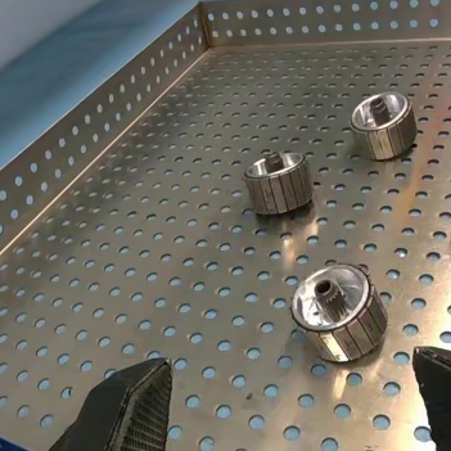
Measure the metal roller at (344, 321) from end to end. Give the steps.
Actual size: about 4.6 cm
Opposite edges: (315, 271), (363, 353)
Size in pixels = sqrt((363 - 315)^2 + (353 - 271)^2) = 95 px
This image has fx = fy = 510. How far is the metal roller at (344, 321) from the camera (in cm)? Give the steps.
Depth = focal length * actual size / size in pixels = 510 * 4.6 / 95 = 24.7 cm
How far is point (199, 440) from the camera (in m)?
0.228
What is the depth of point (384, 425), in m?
0.211
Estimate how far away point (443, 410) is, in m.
0.095
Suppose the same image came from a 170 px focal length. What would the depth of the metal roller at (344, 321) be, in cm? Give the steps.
Depth = focal length * actual size / size in pixels = 170 * 4.6 / 95 = 8.2 cm
